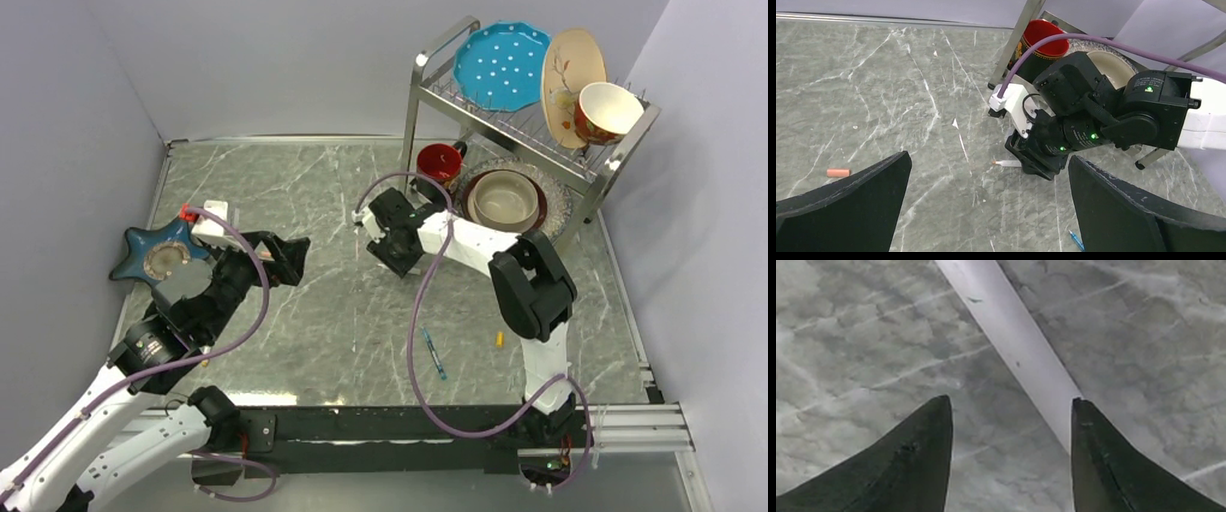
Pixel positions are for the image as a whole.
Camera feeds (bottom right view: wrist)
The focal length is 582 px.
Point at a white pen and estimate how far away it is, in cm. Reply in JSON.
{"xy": [988, 304], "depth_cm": 15.2}
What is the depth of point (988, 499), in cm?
19.1
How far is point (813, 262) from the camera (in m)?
0.14
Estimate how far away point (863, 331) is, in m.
0.15
